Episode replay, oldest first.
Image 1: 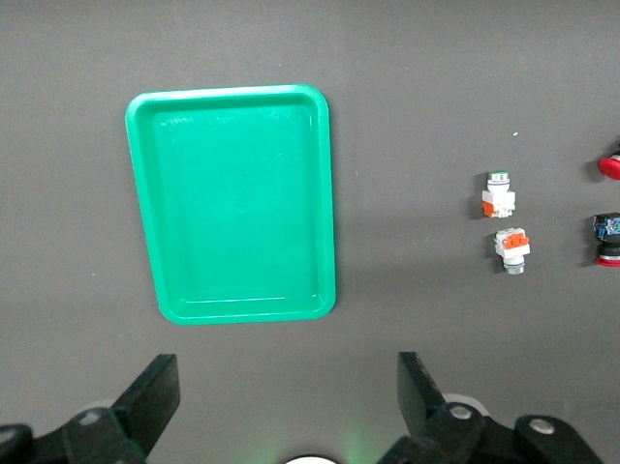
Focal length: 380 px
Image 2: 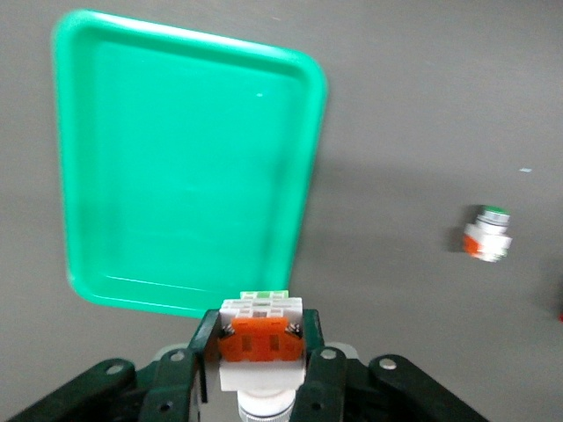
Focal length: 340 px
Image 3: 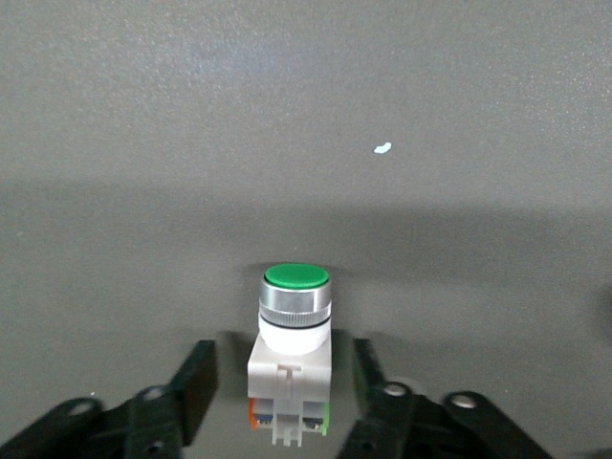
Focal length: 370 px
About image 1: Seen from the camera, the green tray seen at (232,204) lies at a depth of 54 cm.
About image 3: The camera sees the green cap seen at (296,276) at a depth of 14 cm.
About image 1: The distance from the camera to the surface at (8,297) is 58 cm.
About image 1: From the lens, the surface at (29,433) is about 10 cm away.
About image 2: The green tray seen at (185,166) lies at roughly 39 cm from the camera.
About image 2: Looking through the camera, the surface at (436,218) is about 43 cm away.
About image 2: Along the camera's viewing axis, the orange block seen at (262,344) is 14 cm out.
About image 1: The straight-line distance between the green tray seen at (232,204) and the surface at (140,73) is 21 cm.
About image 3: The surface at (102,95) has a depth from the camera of 15 cm.
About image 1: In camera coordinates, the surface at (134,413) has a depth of 12 cm.
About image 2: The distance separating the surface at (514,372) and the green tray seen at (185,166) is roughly 57 cm.
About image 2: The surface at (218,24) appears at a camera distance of 34 cm.
